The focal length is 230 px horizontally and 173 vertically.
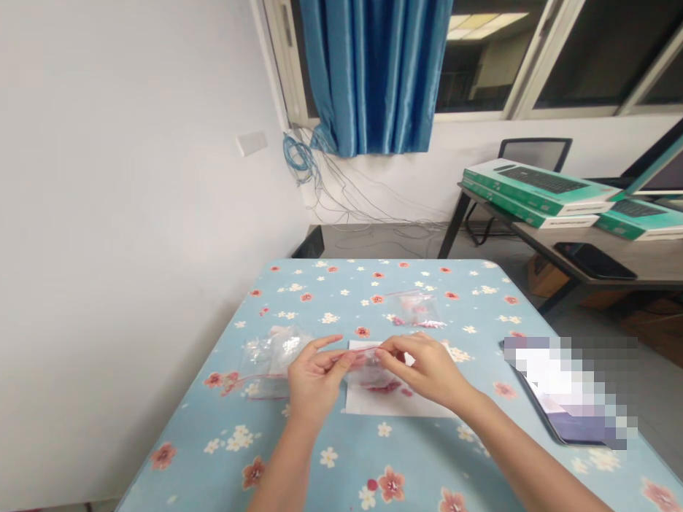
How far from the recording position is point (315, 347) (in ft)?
0.935

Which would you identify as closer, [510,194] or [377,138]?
[510,194]

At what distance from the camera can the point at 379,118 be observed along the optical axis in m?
1.438

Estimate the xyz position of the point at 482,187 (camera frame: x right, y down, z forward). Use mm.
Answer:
(537, -346, 875)

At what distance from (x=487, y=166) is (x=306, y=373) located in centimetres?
110.4

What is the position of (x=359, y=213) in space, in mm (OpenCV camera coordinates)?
(170, -512, 2100)

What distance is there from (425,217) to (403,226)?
0.231 m

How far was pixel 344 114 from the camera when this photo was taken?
145.7cm

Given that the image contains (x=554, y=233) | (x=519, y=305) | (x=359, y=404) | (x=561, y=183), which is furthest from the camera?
(x=561, y=183)

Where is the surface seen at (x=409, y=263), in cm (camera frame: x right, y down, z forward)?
(17.5, 2.6, 59.3)

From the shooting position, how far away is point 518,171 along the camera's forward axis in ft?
2.645

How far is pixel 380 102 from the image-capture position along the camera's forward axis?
4.476ft

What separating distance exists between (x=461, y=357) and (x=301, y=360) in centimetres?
26.3

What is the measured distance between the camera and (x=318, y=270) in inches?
23.42

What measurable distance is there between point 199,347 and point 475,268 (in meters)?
0.711

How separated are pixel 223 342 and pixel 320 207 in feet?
5.751

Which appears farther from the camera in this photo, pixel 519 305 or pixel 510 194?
pixel 510 194

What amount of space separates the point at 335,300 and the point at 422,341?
0.852ft

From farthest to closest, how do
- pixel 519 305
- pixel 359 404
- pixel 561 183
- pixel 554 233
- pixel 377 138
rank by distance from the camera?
pixel 377 138 > pixel 561 183 > pixel 554 233 > pixel 519 305 > pixel 359 404

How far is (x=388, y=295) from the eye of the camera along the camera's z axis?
50.0 centimetres

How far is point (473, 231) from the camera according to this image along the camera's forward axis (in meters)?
1.945

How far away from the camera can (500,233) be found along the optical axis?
1592 millimetres
